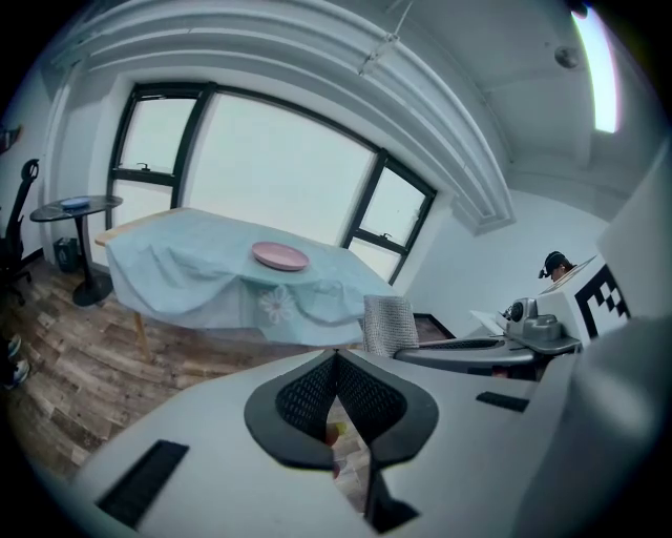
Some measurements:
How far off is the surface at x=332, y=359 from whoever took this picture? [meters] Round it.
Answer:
approx. 0.10 m
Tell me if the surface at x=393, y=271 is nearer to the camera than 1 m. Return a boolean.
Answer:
false
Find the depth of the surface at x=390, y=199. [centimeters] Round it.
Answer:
approx. 158 cm
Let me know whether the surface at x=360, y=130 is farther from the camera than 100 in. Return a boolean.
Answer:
false
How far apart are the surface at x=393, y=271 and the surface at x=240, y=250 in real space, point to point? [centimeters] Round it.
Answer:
approx. 184 cm
